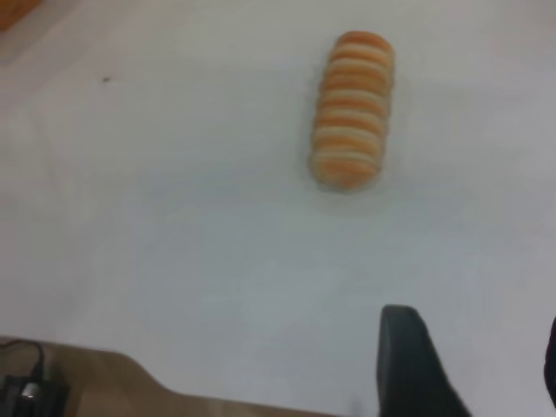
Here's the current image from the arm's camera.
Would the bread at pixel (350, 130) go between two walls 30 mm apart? No.
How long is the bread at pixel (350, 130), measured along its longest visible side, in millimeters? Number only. 142
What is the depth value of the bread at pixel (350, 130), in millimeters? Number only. 427
